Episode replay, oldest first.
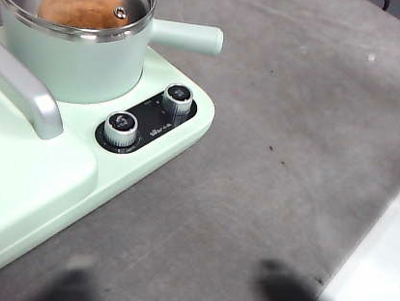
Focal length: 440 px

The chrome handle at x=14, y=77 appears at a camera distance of 37.2 cm.
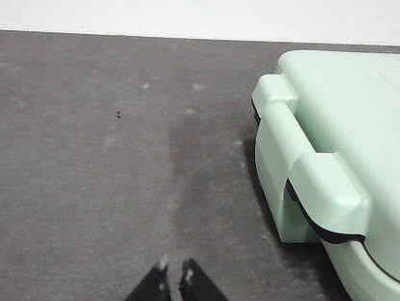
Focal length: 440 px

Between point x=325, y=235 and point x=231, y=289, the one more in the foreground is point x=325, y=235.
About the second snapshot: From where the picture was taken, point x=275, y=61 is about 64.0 cm away.
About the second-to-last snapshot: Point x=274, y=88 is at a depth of 66.8 cm.
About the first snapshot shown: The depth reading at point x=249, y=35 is 74.7 cm.
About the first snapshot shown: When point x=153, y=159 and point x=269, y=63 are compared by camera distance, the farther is point x=269, y=63.
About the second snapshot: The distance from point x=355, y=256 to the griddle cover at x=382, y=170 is 4.6 cm.
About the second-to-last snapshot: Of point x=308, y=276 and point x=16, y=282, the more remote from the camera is point x=308, y=276.
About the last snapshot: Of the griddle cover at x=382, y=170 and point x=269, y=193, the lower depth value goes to the griddle cover at x=382, y=170.
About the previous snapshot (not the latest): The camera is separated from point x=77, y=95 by 45.9 cm.
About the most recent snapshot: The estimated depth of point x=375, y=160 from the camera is 24.2 cm.
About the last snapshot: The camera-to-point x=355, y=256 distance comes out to 22.9 cm.
